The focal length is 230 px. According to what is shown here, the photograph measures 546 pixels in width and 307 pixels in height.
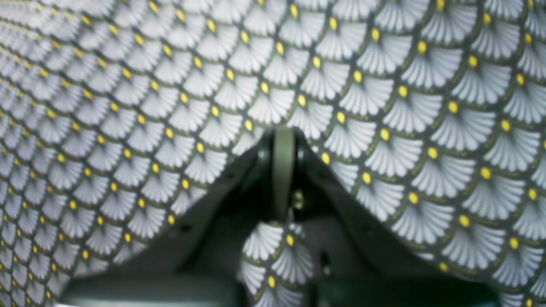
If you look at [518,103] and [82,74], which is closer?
[518,103]

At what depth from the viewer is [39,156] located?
0.679 ft

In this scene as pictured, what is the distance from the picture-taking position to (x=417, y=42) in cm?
13.8

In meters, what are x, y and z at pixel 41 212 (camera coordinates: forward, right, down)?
(0.202, -0.210, 0.050)

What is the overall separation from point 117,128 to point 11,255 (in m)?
0.161

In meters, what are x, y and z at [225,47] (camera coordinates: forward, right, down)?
(0.169, -0.038, -0.080)

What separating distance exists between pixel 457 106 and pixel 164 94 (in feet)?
0.649

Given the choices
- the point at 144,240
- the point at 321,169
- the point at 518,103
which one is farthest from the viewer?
the point at 144,240

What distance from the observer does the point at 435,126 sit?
13.3 cm

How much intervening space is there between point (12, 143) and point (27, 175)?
1.54 inches

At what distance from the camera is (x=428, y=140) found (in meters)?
0.133

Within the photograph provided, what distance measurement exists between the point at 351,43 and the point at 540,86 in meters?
0.104

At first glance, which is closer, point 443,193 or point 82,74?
point 443,193

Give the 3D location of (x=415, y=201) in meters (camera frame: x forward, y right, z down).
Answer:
(0.133, 0.079, 0.027)

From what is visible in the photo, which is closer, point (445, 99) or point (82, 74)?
point (445, 99)

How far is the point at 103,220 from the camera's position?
18.6 cm

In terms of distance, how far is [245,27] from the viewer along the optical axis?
6.54 inches

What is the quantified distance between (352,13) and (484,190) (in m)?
0.130

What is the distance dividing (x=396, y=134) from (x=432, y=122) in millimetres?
20

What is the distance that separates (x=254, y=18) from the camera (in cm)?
16.5

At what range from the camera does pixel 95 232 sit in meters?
0.187

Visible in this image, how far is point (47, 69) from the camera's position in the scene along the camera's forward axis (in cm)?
21.0

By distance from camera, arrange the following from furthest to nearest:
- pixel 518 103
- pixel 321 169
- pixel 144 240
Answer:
pixel 144 240 → pixel 518 103 → pixel 321 169
